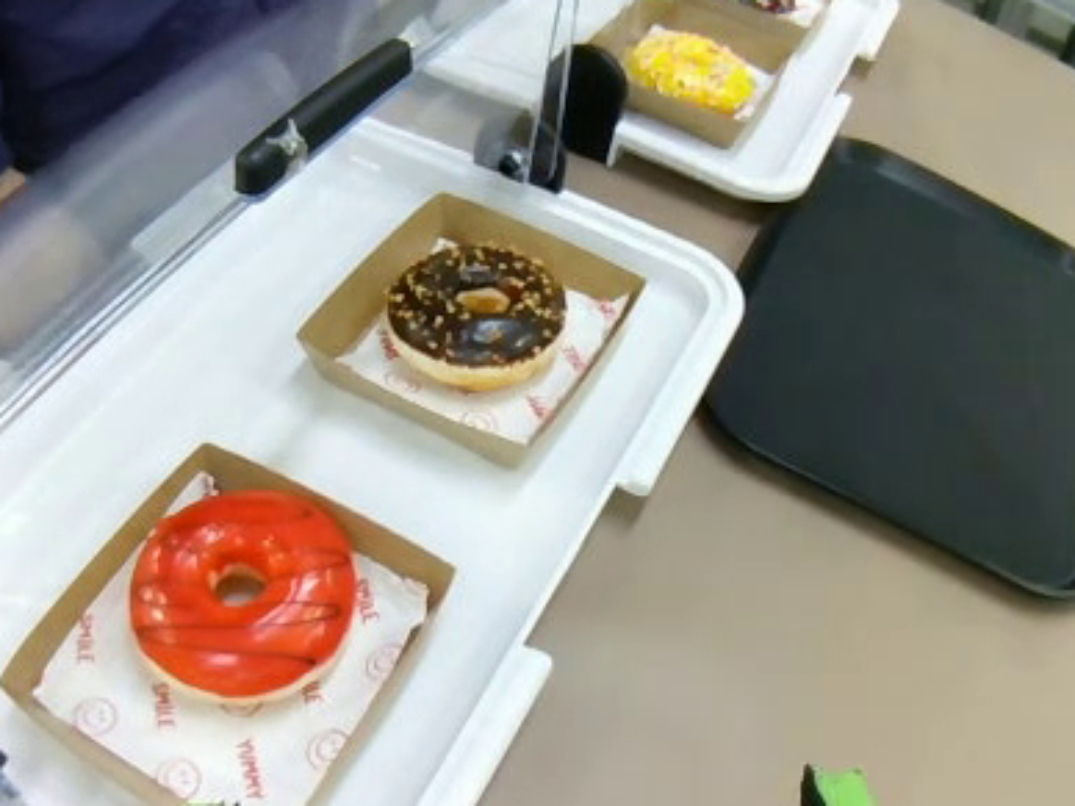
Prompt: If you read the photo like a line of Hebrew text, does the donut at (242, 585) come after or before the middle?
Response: after

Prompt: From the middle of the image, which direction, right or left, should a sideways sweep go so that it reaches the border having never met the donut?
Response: right

